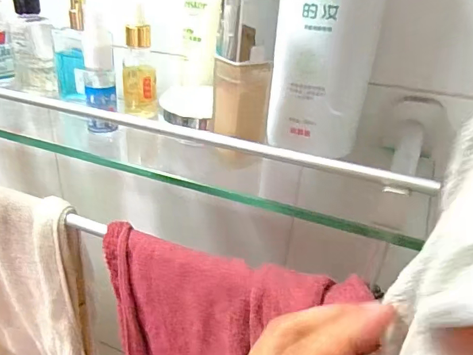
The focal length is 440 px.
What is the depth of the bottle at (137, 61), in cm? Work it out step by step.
Opposite edges: (136, 4), (142, 117)
Actual size ≈ 9.6 cm
Size in the image = √((142 − 136)² + (117 − 4)²) = 113 px
Depth = focal length × actual size / size in the image = 440 × 9.6 / 113 = 37.4 cm
